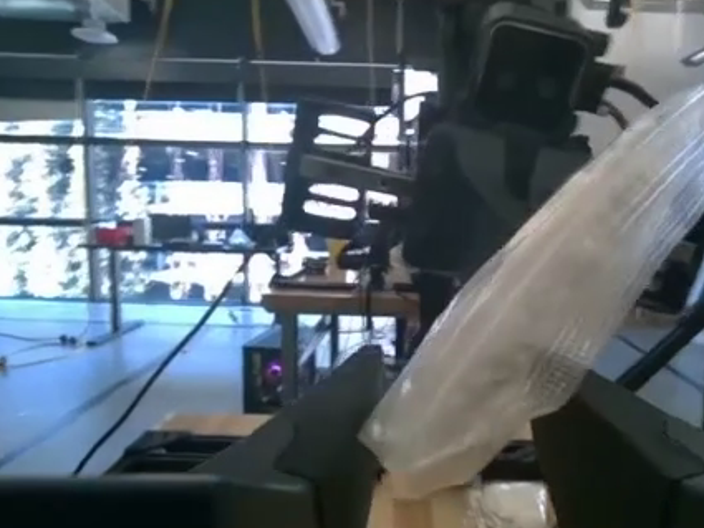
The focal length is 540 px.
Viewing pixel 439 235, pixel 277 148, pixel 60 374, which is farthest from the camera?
pixel 277 148

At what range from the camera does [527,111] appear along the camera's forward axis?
0.235 meters

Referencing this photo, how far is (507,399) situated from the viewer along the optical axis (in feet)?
0.267

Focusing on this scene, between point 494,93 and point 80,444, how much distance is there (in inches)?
116.32

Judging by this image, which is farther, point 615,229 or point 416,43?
point 416,43

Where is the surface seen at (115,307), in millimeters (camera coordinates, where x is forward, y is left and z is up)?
(4711, 1958, -362)

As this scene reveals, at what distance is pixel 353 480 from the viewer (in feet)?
0.244

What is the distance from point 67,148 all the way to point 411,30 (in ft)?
9.704

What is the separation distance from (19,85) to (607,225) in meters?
5.517

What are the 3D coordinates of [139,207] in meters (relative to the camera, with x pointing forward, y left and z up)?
(4.634, 1.725, 0.462)

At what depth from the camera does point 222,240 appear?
4389 millimetres

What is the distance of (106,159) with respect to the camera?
4628 mm

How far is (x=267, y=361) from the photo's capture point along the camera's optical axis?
8.121 feet

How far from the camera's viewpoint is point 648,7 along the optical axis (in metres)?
3.752

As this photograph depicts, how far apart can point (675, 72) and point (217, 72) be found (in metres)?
3.545

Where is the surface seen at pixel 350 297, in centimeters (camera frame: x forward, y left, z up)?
(188.7, 0.1, -11.6)

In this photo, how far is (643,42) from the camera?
377.9 centimetres

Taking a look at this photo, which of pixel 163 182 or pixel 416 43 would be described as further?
pixel 163 182

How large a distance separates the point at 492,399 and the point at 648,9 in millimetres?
4679

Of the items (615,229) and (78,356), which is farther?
(78,356)

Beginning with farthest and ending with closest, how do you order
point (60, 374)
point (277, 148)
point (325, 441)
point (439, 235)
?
point (277, 148) → point (60, 374) → point (439, 235) → point (325, 441)

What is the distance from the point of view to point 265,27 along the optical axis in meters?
4.365

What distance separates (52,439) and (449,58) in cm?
302.4
